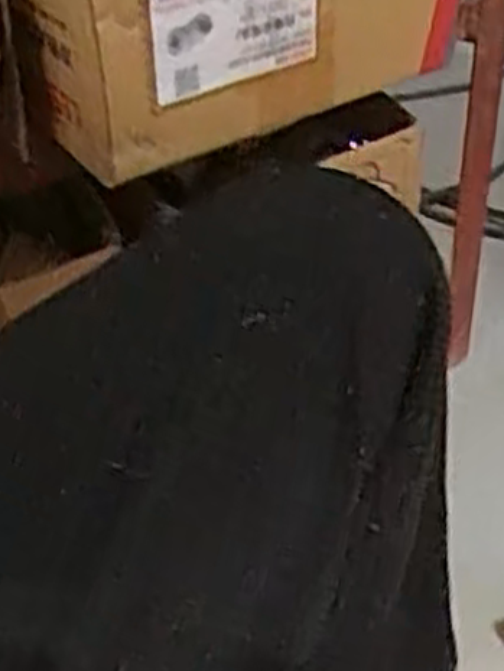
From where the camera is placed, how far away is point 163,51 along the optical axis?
0.486 m

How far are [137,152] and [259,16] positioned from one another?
83mm

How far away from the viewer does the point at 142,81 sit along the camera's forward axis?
1.601 ft

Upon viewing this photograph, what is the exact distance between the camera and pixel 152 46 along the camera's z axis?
0.482 m

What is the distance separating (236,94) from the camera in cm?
52.6

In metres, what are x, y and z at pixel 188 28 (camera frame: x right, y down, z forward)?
(-0.028, -0.135, 0.486)

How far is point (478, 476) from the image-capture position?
2.910ft

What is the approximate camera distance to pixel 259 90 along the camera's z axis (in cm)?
54.3

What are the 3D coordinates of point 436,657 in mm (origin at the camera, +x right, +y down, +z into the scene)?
(96, 167, 570)

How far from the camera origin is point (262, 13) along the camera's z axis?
50.2 centimetres

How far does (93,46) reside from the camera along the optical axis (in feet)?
1.528

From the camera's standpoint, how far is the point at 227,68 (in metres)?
0.505

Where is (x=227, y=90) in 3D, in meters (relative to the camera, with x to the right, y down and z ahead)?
(-0.011, -0.115, 0.516)
